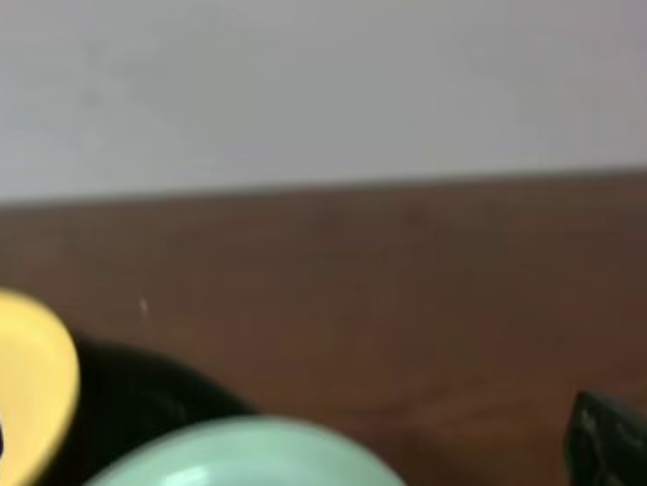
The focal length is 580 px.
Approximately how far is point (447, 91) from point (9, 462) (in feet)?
1.598

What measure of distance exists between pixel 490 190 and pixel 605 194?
0.107m

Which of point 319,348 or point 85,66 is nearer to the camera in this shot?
point 319,348

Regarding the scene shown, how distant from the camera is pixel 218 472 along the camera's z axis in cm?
27.5

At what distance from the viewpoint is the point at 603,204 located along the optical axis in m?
0.565

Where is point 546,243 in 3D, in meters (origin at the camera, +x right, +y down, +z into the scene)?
(0.188, 0.000, 0.504)

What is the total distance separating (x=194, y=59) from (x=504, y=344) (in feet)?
1.247

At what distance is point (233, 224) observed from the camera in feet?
1.817

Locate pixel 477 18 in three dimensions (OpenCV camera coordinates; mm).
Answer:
(144, -211, 547)

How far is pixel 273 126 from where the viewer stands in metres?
0.586

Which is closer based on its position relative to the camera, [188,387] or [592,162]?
[188,387]

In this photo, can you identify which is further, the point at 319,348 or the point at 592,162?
the point at 592,162

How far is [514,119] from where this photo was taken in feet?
1.968

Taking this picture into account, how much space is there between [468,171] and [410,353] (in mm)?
300

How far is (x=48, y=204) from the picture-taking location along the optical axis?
2.011 feet

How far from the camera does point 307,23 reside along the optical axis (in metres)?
0.538

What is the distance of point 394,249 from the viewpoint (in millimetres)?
503
